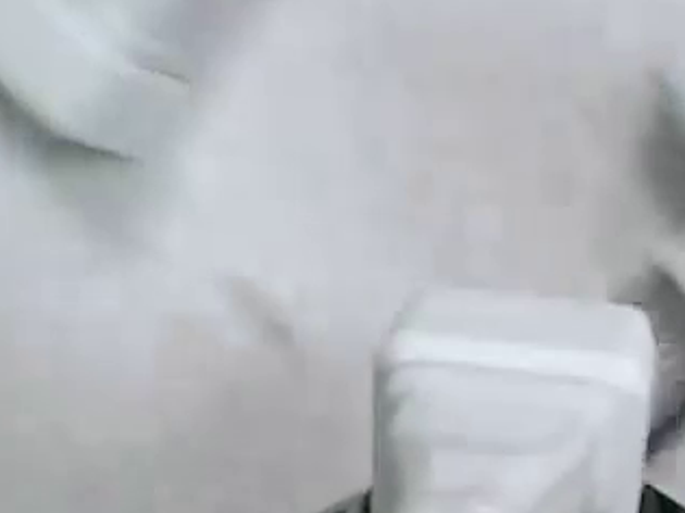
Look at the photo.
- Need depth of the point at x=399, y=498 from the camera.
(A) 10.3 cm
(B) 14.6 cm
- A
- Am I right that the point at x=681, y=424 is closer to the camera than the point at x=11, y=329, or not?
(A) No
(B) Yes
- B
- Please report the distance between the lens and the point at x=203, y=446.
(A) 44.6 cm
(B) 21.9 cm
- B
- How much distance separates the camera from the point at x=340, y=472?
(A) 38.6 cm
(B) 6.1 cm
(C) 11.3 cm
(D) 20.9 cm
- D
